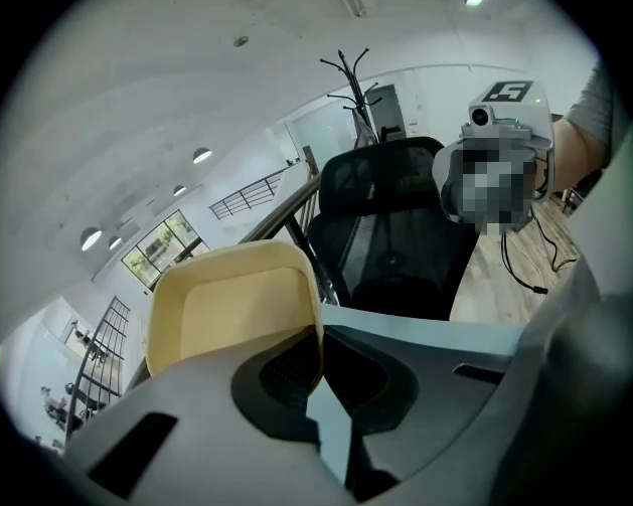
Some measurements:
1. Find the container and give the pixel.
[234, 309]
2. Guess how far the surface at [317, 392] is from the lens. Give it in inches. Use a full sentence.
The estimated depth of the surface at [317, 392] from the camera is 12.2 in.
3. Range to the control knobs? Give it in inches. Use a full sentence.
I don't see the control knobs anywhere in the frame.
